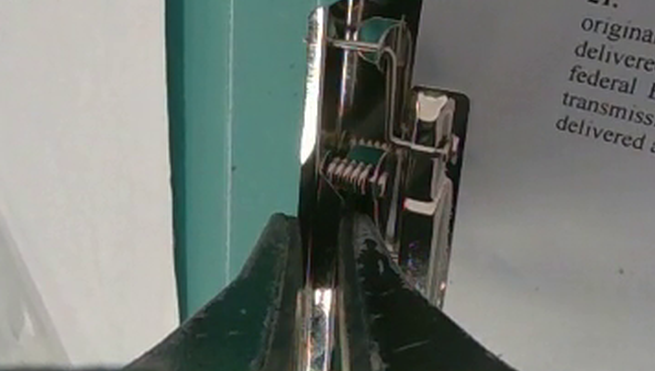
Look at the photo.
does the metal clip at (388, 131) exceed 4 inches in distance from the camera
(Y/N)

Y

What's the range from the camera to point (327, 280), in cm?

I'd estimate 10.7 centimeters.

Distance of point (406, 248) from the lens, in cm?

About 14.9 centimeters.

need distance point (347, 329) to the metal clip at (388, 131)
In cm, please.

5.9 centimeters or so.

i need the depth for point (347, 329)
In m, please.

Roughly 0.089 meters.

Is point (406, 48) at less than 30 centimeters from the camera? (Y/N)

Y

